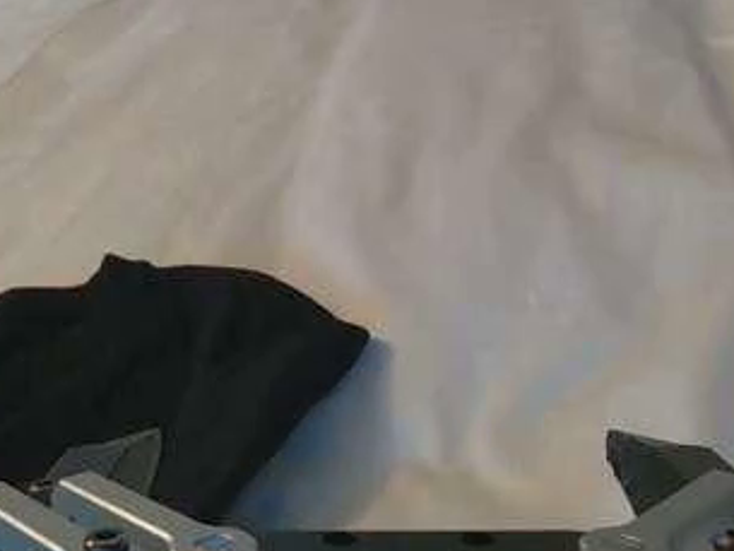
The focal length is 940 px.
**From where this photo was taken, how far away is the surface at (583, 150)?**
About 53.6 centimetres from the camera.

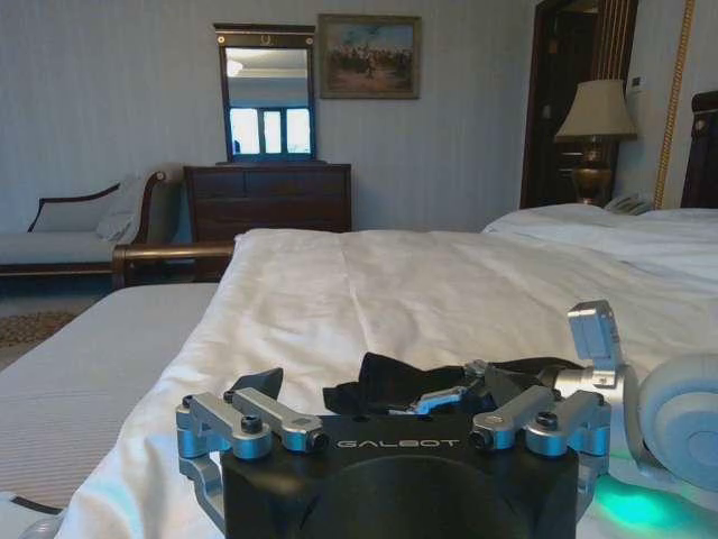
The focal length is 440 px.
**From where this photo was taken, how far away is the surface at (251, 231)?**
About 175.6 centimetres from the camera.

